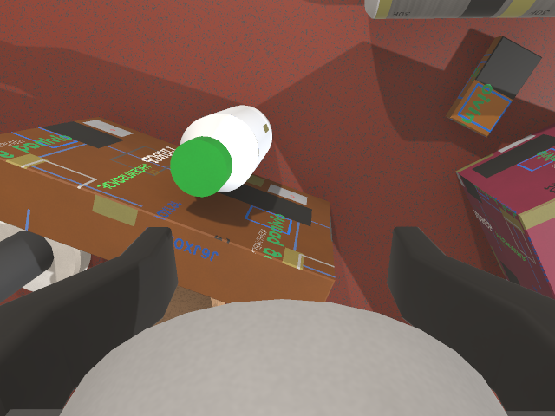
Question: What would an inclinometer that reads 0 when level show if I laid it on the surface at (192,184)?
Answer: 0 degrees

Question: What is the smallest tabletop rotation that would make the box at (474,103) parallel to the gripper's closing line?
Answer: 64 degrees

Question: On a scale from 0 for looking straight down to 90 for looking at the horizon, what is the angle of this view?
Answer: 20 degrees

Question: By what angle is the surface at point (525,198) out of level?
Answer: 90 degrees

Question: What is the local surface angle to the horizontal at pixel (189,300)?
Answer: 86 degrees

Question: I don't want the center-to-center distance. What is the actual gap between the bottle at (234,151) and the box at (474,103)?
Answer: 0.133 m

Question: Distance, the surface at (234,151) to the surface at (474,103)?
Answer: 0.182 m

